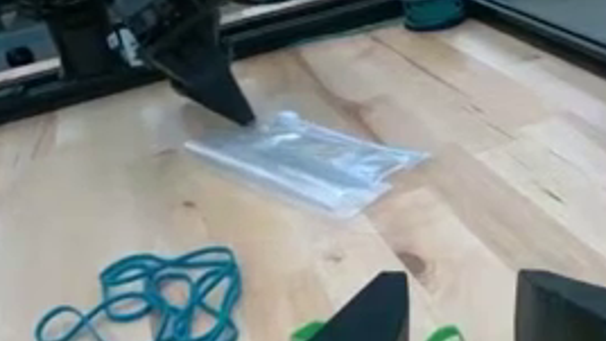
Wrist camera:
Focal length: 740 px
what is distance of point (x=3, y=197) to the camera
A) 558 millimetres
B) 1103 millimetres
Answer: A
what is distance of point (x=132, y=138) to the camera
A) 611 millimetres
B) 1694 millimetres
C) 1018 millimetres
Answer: A
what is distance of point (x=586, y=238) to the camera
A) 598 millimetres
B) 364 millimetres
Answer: B
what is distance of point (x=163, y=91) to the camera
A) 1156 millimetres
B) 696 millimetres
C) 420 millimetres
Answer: B
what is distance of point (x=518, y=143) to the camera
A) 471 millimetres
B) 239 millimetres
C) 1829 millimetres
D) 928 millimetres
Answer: A
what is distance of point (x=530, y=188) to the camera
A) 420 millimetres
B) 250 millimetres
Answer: A
